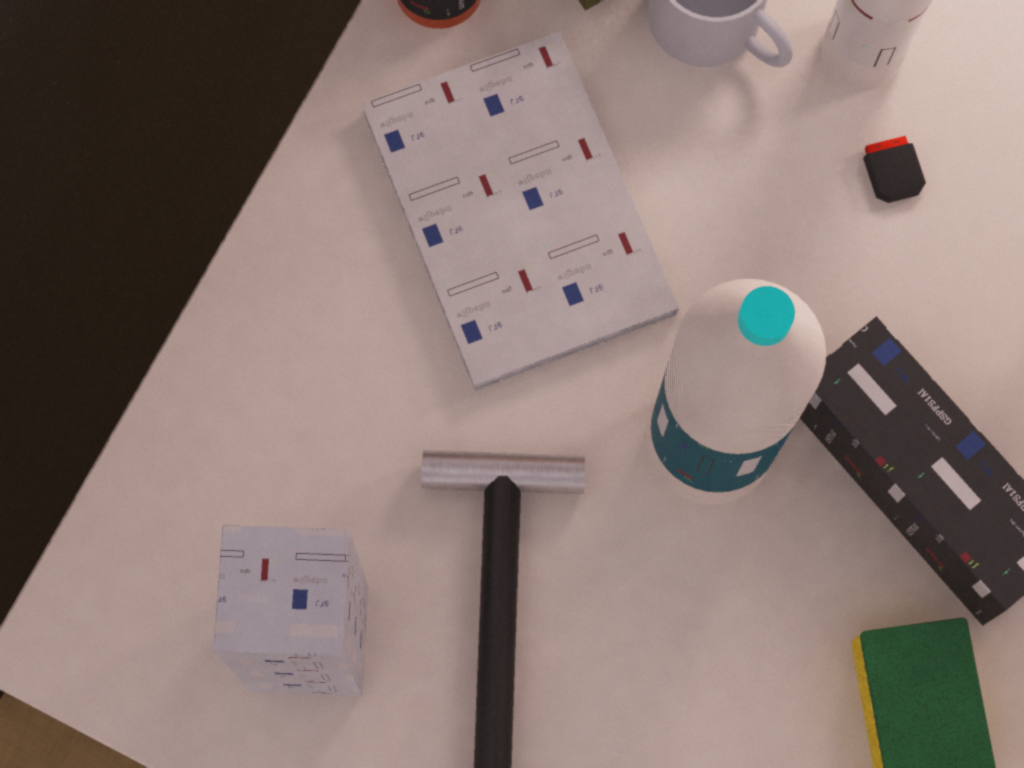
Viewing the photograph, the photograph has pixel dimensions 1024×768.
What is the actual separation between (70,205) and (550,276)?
0.39 metres

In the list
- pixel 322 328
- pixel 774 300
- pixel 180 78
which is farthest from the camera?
pixel 180 78

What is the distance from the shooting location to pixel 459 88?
1.51 meters

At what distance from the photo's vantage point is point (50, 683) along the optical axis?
141.7 cm

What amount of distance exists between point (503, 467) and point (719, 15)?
0.38 m

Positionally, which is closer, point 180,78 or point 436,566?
point 436,566

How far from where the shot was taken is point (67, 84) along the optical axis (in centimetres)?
149.0

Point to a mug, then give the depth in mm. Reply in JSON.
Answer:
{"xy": [716, 33], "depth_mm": 1480}

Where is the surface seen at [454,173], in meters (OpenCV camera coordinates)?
(-0.040, -0.148, 1.496)

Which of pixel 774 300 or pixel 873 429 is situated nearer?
pixel 774 300

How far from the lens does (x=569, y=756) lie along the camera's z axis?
4.623 ft

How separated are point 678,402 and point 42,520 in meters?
0.84

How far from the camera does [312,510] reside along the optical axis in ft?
4.76

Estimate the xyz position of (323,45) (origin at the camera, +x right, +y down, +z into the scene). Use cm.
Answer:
(-18.4, -33.0, 206.9)

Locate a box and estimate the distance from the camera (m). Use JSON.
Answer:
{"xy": [924, 467], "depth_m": 1.392}

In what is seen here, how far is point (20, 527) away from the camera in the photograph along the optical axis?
1873 mm

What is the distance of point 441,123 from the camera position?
150.5 cm

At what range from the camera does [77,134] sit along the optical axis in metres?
1.55

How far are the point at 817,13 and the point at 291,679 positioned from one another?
2.028 feet
